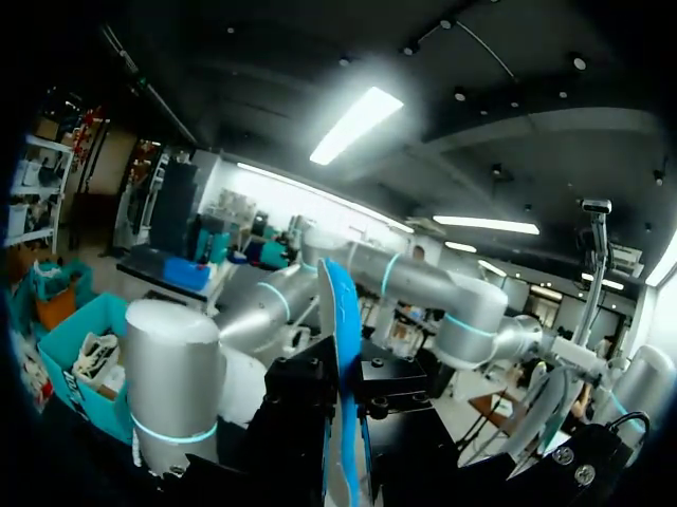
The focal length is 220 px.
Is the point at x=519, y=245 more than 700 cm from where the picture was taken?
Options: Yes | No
No
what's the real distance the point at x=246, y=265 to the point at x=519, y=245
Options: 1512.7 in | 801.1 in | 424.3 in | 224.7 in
224.7 in
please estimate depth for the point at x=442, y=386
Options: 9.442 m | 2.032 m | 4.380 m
2.032 m
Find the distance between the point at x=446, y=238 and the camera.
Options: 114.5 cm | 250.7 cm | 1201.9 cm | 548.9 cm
548.9 cm
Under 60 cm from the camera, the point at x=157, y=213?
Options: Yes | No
No
